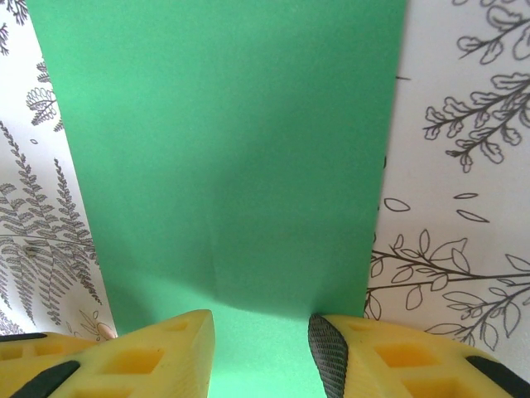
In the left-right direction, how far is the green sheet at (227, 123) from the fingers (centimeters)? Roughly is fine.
left by 1
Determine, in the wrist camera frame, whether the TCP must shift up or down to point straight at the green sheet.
up
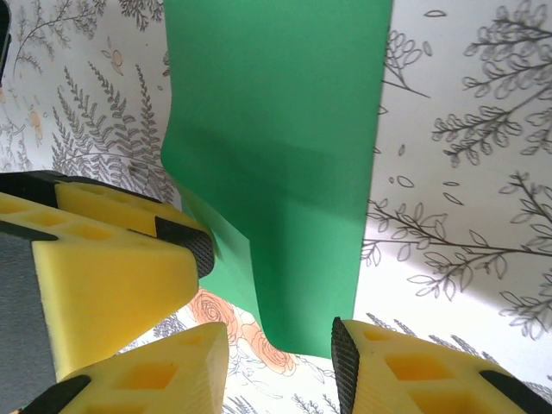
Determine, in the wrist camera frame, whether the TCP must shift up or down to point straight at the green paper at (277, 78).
up
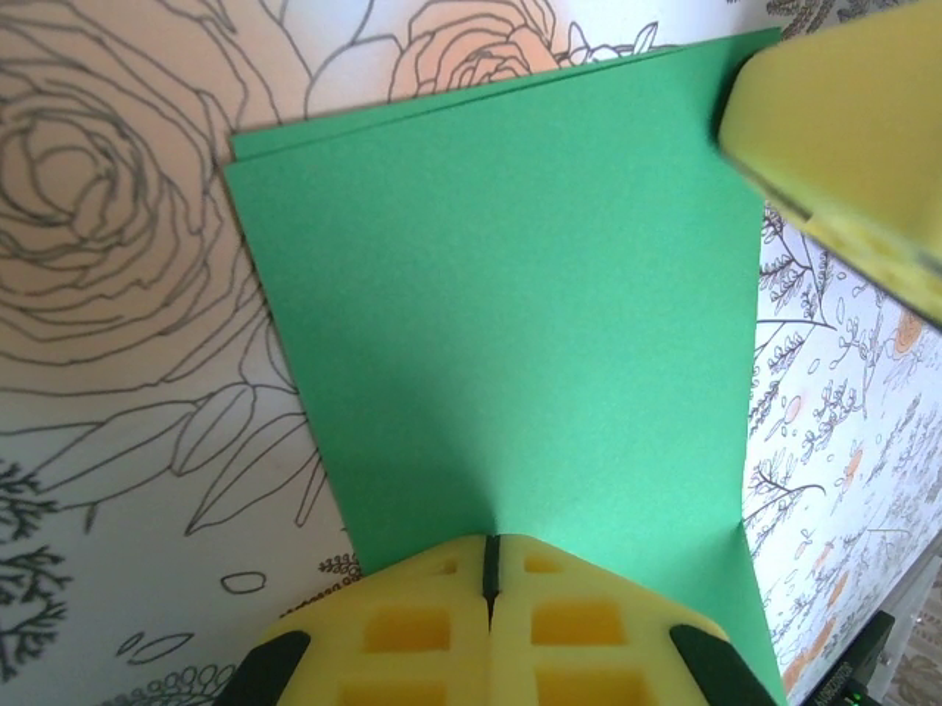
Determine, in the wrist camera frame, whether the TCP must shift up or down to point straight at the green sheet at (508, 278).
up
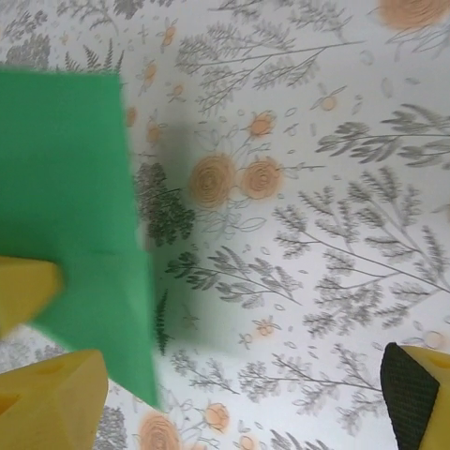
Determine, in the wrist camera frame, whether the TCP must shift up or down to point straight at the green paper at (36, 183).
up
